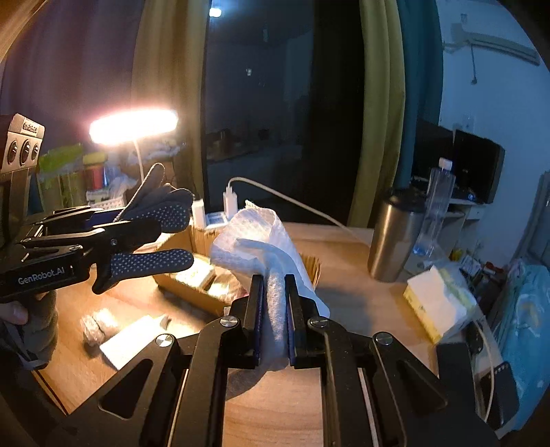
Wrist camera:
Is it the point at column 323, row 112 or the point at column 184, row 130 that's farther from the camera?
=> The point at column 323, row 112, I'd say.
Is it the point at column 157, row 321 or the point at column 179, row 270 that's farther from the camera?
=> The point at column 157, row 321, I'd say.
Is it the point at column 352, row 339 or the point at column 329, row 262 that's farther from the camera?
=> The point at column 329, row 262, I'd say.
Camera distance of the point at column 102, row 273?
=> 0.104 meters or so.
